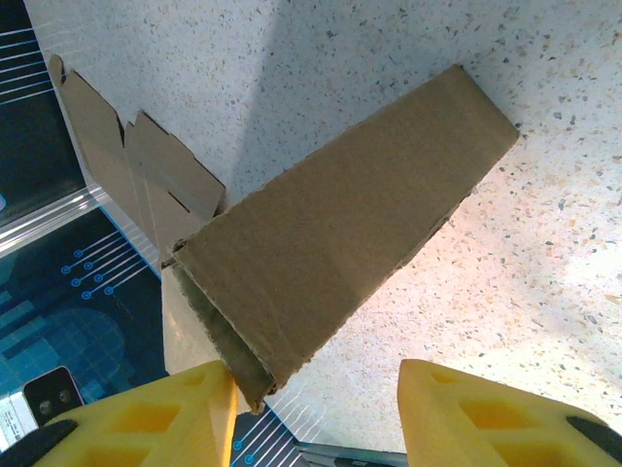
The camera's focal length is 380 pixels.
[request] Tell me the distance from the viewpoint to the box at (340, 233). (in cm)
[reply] 10.3 cm
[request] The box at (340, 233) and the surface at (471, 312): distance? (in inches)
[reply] 6.3 in
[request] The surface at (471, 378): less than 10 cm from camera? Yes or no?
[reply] Yes
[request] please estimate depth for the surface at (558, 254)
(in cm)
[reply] 17.0 cm
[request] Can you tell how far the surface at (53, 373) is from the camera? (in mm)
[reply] 266 mm
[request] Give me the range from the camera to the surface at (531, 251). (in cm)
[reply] 17.9 cm
